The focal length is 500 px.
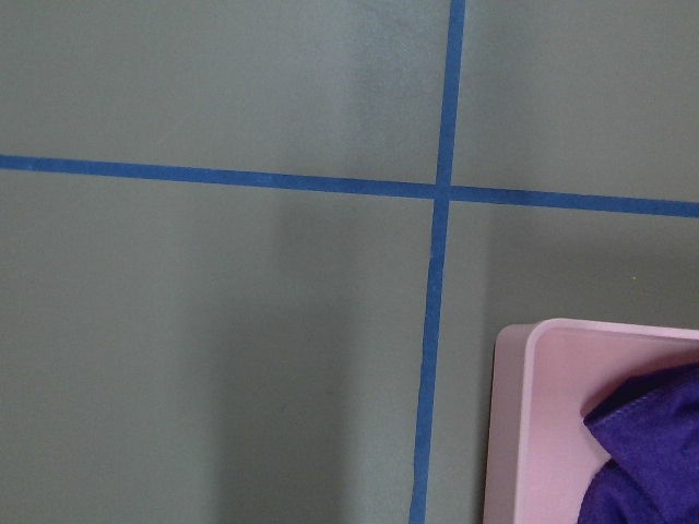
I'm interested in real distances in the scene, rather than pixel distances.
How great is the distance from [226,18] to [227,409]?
269 mm

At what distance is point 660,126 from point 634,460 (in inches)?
8.32

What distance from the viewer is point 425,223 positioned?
336mm

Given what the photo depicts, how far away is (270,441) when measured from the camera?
332 mm

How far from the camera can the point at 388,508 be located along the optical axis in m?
0.327

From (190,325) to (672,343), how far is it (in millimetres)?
313

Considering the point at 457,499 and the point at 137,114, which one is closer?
the point at 457,499

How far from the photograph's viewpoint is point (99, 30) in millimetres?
357

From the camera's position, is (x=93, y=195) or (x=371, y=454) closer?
(x=371, y=454)

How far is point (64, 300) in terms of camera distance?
348 millimetres

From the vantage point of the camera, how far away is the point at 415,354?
0.332 metres

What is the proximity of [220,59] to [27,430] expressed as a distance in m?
0.287

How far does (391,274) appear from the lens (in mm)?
336

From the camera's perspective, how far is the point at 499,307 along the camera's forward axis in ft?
1.084

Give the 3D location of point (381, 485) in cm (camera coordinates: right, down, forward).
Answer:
(2.0, 14.6, 32.8)

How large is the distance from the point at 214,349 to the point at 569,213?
0.825ft

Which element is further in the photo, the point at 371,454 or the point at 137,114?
the point at 137,114

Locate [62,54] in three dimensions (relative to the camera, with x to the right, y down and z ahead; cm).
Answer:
(-20.5, -14.7, 35.8)

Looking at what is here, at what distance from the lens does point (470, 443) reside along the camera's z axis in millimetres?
327

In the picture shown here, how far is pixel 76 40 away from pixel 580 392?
419 millimetres

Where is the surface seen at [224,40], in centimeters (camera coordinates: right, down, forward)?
(-8.8, -15.3, 35.1)
